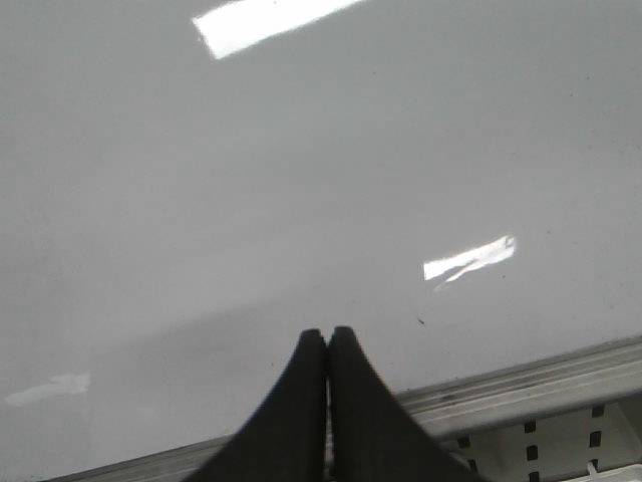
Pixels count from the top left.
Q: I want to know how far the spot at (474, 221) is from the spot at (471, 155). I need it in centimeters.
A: 2.5 cm
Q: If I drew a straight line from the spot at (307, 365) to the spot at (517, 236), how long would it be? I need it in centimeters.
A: 12.1 cm
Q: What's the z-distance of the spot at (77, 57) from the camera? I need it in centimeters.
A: 20.8 cm
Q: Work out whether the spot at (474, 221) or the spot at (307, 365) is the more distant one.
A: the spot at (474, 221)
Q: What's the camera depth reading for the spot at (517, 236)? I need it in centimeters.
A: 18.7 cm
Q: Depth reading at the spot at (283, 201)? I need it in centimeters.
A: 19.8 cm
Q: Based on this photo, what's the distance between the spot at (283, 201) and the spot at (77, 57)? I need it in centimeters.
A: 10.6 cm
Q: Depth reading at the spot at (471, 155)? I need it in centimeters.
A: 18.8 cm
